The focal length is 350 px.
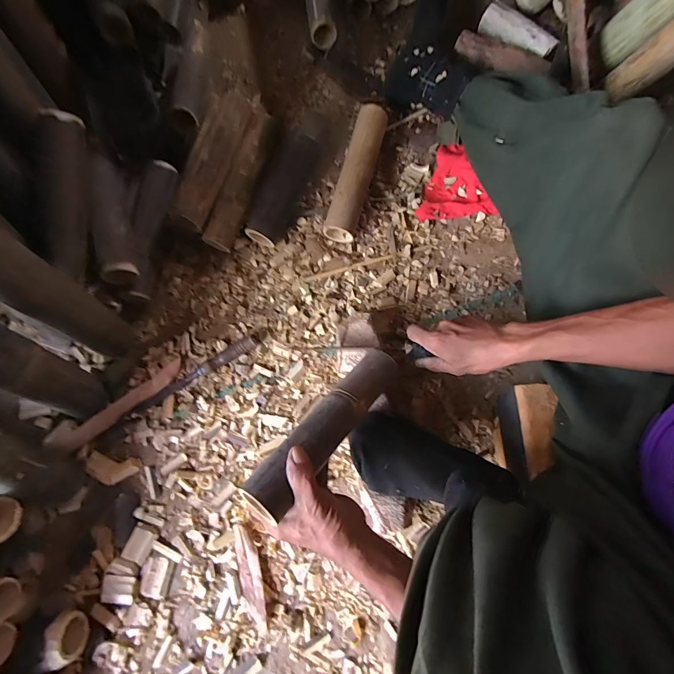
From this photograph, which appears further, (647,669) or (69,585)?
(69,585)

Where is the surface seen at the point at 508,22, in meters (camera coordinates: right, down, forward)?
(0.324, -0.590, 0.655)

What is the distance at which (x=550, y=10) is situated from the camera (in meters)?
0.713

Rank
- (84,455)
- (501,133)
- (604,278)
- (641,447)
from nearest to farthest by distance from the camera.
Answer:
1. (641,447)
2. (604,278)
3. (501,133)
4. (84,455)

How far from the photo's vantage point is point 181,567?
551 mm

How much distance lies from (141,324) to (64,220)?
20.1 centimetres

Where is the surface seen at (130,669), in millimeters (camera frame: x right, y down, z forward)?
(-308, 498, 523)

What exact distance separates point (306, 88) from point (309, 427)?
0.680 metres

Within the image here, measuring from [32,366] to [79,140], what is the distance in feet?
1.176

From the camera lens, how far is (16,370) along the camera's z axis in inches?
18.12

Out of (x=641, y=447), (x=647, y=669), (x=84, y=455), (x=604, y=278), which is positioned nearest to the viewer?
(x=647, y=669)

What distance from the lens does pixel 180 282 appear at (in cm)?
65.5

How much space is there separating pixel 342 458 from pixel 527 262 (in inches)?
16.12

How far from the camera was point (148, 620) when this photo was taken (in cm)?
53.4

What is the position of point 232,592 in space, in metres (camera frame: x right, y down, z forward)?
(-0.159, 0.391, 0.534)

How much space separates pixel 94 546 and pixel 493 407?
26.60 inches

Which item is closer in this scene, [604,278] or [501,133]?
[604,278]

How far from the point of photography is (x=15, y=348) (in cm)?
45.6

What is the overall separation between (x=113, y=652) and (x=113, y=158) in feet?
2.579

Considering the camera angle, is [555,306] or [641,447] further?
[555,306]

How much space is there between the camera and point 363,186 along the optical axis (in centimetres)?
61.8

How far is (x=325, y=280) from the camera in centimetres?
63.8

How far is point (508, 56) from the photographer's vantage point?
0.627 metres
